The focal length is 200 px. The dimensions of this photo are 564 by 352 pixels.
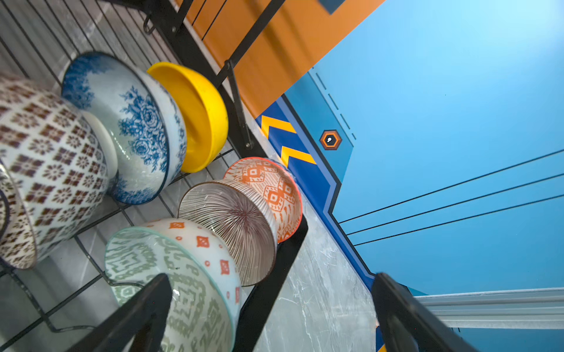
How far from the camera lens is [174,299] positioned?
0.516ft

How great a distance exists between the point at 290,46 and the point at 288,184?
274mm

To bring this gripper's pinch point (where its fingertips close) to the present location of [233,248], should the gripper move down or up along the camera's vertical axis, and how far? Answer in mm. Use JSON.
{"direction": "down", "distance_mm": 42}

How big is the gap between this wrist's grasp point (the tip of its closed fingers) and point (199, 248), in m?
0.06

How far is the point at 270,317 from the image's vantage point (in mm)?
280

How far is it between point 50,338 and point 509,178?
23.27 inches

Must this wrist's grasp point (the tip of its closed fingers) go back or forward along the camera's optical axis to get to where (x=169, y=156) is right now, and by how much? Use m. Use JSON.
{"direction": "forward", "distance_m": 0.057}

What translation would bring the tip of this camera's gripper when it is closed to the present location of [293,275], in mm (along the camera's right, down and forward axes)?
(31, 120, 248)

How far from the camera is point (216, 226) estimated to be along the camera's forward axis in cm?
25.0

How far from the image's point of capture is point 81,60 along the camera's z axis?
0.489 ft

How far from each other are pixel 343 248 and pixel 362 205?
14.3 centimetres

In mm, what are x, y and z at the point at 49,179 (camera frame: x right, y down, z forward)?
(-111, 4, 97)

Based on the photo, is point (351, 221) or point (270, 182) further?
point (351, 221)

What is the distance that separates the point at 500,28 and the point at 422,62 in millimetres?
86

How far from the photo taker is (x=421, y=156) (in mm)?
368

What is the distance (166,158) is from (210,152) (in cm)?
6.0

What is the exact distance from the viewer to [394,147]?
380mm

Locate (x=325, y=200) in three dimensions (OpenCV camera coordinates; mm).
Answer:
(124, 71, 492)

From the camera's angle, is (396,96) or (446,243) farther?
(446,243)

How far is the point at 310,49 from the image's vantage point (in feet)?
1.21

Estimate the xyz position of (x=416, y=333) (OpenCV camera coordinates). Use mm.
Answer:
(49, 54, 69)

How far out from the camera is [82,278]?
0.546ft

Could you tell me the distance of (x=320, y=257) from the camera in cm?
41.9

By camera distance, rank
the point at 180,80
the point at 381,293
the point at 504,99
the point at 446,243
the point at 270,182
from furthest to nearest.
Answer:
the point at 446,243, the point at 504,99, the point at 270,182, the point at 180,80, the point at 381,293

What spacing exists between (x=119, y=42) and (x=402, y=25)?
41.6cm

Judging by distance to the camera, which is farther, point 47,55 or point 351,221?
point 351,221

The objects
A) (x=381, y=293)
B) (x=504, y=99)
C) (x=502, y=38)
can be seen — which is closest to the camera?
(x=381, y=293)
